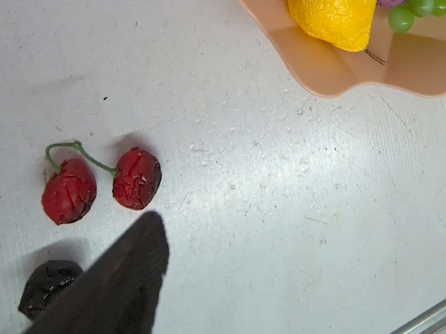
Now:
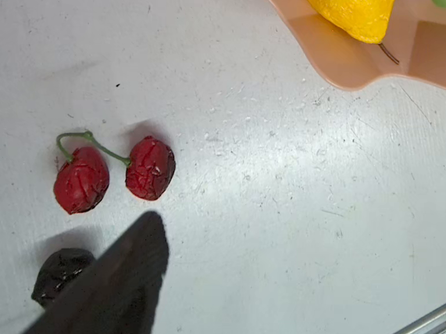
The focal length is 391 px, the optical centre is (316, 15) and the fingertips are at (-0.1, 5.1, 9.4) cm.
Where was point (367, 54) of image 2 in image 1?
[345, 63]
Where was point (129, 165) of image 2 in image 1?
[117, 176]
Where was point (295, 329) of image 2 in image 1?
out of view
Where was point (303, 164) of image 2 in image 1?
[286, 173]
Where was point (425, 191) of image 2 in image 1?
[406, 198]
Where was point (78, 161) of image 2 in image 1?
[66, 172]
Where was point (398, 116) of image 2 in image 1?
[377, 124]
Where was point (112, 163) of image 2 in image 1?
[100, 174]
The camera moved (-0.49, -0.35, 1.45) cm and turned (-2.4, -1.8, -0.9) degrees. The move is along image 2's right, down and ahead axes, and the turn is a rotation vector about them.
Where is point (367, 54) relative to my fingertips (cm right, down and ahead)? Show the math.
Match in image 1: (345, 63)
Lens distortion: small
With the camera's turn undone = (345, 63) rotated by (2.4, 1.8, 0.9) degrees = (357, 47)
Disparity in x = 357 - 367 = -10 px
Pixels from centre = 357 - 316 = 41 px
Depth = (focal length · move right - pixels from centre · move ahead) / disparity = (391 · (-0.49) - 41 · 1.45) / (-10) = (-191.59 - 59.45) / (-10) = -251.04 / (-10) = 25.1 cm
Right of the camera ≈ 3.3 cm
Down from the camera ≈ 2.3 cm
From the fingertips = (right, down, depth) - fingertips = (3.3, 2.3, 25.1) - (-0.1, 5.1, 9.4) = (3.4, -2.8, 15.7) cm
Between the fingers? no
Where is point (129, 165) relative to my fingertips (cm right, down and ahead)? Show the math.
Match in image 1: (117, 176)
Lens distortion: small, but non-square pixels can throw off triangulation
Depth ≈ 22.6 cm
Right of the camera ≈ -10.8 cm
Down from the camera ≈ 8.2 cm
From the fingertips = (right, down, depth) - fingertips = (-10.8, 8.2, 22.6) - (-0.1, 5.1, 9.4) = (-10.7, 3.1, 13.2) cm
Between the fingers? no
